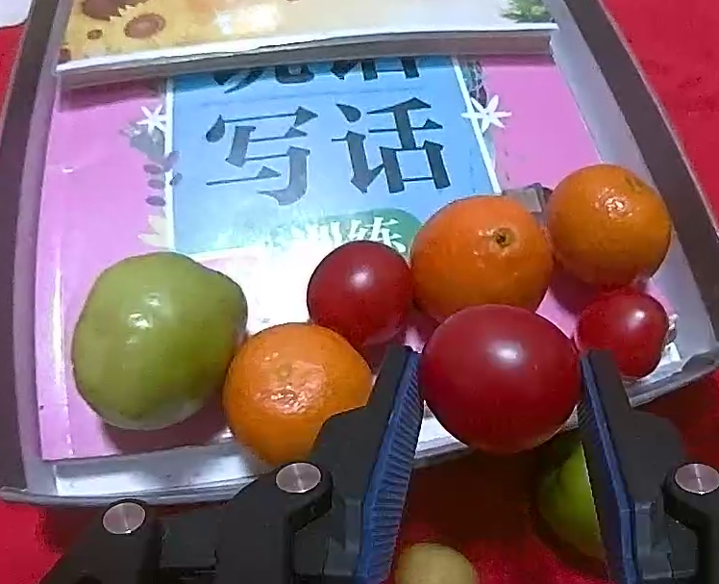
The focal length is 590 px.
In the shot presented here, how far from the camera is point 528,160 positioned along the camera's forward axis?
8.34 inches

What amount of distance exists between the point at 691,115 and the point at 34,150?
0.270 m

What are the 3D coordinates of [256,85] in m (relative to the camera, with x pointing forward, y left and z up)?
(0.210, 0.041, 0.075)

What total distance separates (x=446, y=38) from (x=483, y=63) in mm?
19

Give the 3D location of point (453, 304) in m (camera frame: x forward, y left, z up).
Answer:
(0.160, -0.025, -0.003)

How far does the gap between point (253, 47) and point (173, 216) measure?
6.9 centimetres

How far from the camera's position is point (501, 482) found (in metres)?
0.170

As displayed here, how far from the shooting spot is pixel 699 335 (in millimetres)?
179

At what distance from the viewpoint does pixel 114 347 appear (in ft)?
0.438

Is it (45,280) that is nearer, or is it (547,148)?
(45,280)

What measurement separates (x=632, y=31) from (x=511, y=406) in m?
0.225

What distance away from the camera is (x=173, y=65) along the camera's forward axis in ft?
0.661

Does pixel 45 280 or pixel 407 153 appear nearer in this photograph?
pixel 45 280

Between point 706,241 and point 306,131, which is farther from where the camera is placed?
point 306,131

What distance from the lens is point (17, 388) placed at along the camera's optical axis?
5.88 inches

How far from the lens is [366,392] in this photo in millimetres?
151

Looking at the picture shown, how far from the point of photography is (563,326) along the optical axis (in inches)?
7.40

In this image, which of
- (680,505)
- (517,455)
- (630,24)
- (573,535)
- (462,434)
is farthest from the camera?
(630,24)

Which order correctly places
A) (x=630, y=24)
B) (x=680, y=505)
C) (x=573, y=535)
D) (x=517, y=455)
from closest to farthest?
(x=680, y=505) < (x=573, y=535) < (x=517, y=455) < (x=630, y=24)

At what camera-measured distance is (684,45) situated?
0.803 ft

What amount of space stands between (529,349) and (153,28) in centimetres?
18.2

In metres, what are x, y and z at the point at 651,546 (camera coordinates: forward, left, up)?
(0.068, -0.037, -0.036)

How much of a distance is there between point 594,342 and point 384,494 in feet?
0.334
